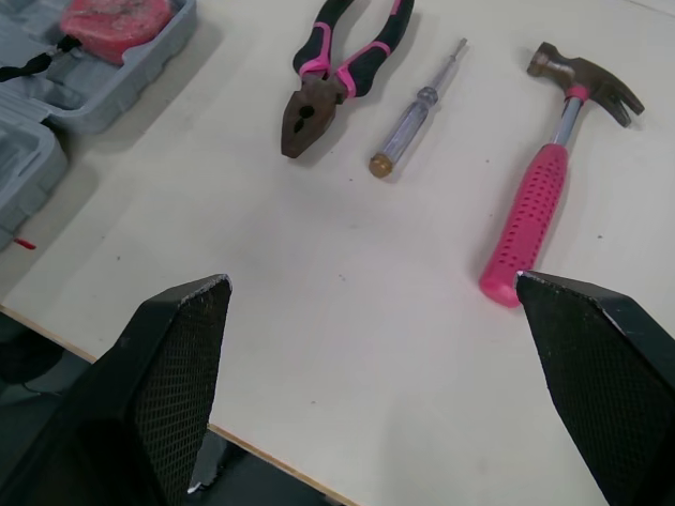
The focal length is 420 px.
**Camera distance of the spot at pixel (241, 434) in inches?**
7.0

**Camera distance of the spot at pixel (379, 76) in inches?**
10.2

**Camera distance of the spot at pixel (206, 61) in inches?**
10.2

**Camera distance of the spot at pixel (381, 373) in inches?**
7.5

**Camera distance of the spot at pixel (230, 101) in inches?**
9.8

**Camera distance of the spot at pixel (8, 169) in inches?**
8.1

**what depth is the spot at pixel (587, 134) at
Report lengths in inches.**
9.8

